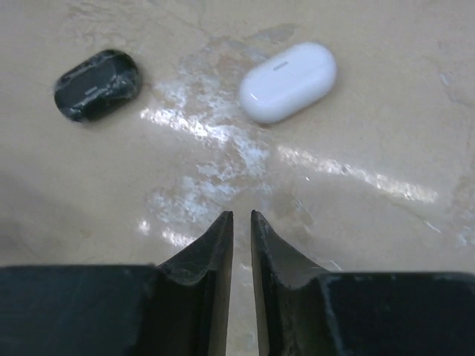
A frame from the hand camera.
Teleop here, how wide is the white charging case so I can set the jaws in m?

0.037 m.

Guess how far the white charging case is from the lens. Answer in m.

0.182 m.

Check the length of the white charging case. Answer in m.

0.065 m.

